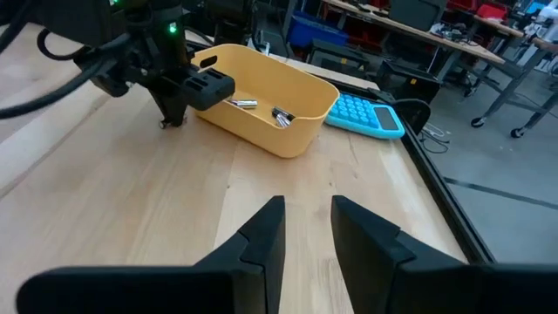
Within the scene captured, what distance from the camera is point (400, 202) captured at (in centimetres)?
39.1

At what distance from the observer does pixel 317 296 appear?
0.25 meters

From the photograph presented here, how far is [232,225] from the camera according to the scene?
28.9cm

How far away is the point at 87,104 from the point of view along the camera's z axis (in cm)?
37.4

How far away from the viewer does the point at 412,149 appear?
1.655ft

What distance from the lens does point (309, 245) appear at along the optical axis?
29.5 cm

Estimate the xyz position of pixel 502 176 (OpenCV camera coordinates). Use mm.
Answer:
(1976, 168, 2474)

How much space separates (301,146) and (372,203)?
12.3cm

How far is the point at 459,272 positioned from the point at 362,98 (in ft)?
1.98

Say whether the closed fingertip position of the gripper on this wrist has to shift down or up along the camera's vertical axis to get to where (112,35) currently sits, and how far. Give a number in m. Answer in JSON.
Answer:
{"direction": "up", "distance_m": 0.114}

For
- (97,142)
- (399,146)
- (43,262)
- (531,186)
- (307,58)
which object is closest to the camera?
(43,262)

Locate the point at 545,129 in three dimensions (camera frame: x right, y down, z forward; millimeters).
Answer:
(3687, -392, 3874)

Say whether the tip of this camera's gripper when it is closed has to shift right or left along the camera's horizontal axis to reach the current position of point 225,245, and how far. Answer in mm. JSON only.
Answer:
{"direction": "left", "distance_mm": 24}

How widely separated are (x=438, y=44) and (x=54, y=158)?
3090 millimetres

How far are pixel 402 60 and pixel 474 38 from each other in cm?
125.4

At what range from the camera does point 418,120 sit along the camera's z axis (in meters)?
0.62

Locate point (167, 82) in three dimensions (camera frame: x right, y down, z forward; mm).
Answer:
(-127, -85, 316)

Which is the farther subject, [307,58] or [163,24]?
[307,58]

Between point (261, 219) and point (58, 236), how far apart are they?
239 millimetres

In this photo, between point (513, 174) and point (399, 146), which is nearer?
point (399, 146)

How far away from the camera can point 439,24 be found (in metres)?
2.66

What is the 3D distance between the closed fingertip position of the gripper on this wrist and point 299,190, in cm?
24.9

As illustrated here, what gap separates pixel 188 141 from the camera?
1.216 ft

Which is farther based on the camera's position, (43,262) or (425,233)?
(425,233)

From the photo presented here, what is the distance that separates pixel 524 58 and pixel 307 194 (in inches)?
150.14

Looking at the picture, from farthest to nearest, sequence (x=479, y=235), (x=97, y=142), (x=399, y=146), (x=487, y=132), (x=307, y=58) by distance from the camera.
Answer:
(x=487, y=132) → (x=307, y=58) → (x=399, y=146) → (x=479, y=235) → (x=97, y=142)

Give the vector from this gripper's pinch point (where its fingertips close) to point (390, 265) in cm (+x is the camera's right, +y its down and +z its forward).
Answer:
(1.3, 0.4, -5.0)
